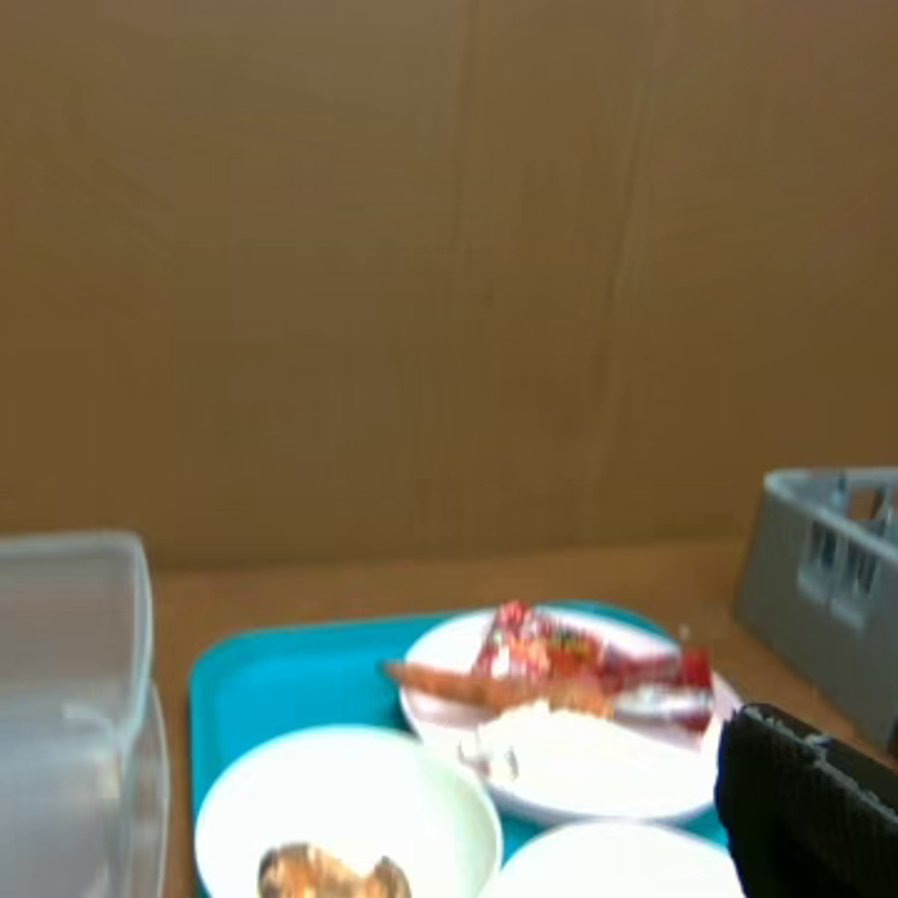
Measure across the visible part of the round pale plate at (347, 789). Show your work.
Actual span: about 11.8 cm
Edges: (200, 811), (492, 811)
Span in pixels = 492 - 200 = 292 px
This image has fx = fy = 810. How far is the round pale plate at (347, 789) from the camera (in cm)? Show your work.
Depth = focal length * actual span / span in pixels = 810 * 11.8 / 292 = 32.7 cm
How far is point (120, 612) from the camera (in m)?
0.46
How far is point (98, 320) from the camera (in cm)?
57.3
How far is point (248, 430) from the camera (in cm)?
61.8
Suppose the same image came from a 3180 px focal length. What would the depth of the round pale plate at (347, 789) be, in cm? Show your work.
Depth = focal length * actual span / span in pixels = 3180 * 11.8 / 292 = 128.5 cm
